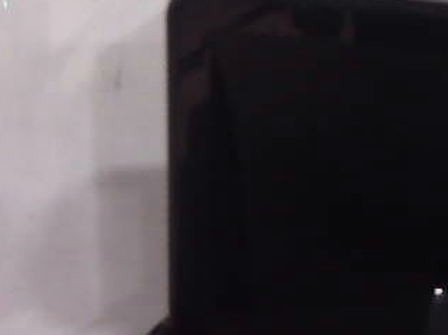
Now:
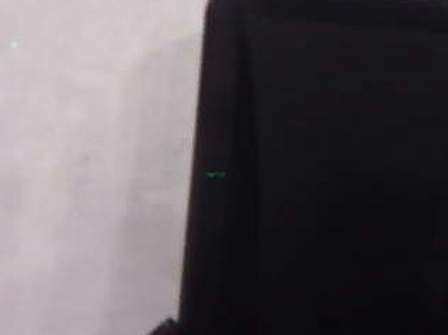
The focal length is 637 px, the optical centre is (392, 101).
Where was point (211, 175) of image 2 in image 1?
moved
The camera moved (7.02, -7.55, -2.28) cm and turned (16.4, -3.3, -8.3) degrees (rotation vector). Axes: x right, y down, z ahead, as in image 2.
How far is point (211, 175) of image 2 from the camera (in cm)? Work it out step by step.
Match in image 1: it moved, so can't triangulate
Depth by eye ≈ 10.3 cm
